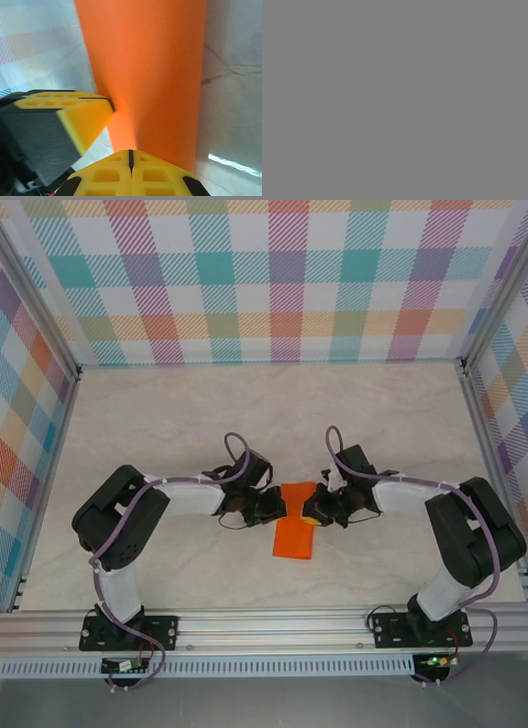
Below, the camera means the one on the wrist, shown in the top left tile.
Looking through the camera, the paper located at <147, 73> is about 8.7 centimetres away.
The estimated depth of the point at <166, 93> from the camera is 8.3 centimetres.
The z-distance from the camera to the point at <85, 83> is 14.4 centimetres.
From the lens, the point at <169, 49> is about 7.1 centimetres away.
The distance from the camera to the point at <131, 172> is 6.5 centimetres.
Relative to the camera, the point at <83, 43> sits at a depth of 11.7 centimetres.
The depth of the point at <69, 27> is 12.1 centimetres.
